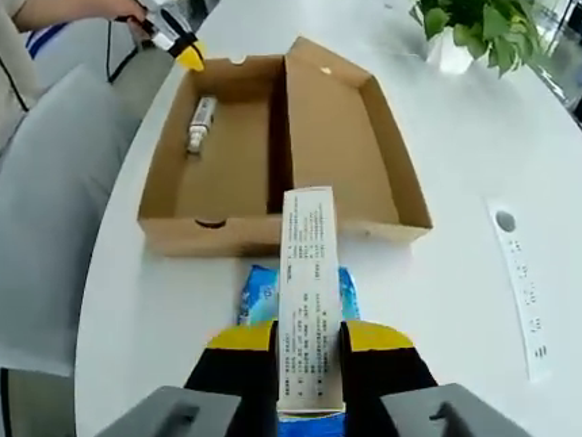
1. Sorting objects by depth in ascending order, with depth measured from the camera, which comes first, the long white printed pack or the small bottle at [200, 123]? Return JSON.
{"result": "the long white printed pack"}
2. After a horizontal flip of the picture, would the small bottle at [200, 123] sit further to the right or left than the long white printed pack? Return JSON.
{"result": "right"}
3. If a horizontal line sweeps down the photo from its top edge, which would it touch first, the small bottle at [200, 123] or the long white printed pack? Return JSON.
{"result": "the small bottle"}
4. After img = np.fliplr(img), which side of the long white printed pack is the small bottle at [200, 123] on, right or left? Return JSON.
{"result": "right"}
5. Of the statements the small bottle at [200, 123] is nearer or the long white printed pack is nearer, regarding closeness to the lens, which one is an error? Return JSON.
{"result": "the small bottle is nearer"}
